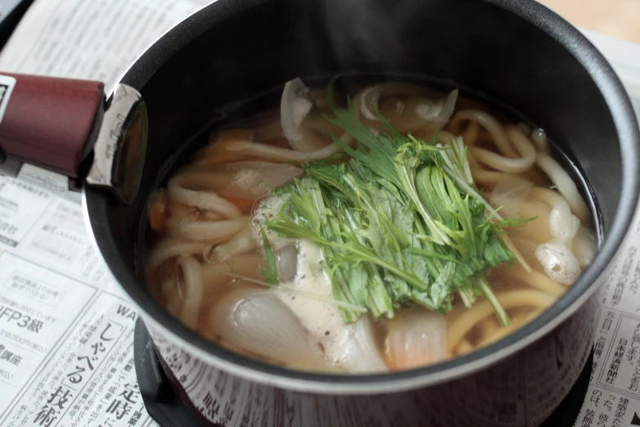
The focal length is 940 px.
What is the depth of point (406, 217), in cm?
33.2
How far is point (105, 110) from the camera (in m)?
0.29
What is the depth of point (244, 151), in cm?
37.5
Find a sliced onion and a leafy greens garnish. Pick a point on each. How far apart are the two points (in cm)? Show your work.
Sliced onion: pixel (264, 328), depth ~ 31.2 cm
Leafy greens garnish: pixel (393, 222), depth ~ 33.3 cm
Difference across the image ~ 5.6 cm
Depth difference = 33.3 - 31.2 = 2.1 cm
Straight-line distance = sqrt(difference across the image**2 + depth difference**2) = sqrt(5.6**2 + 2.1**2) = 6.0 cm
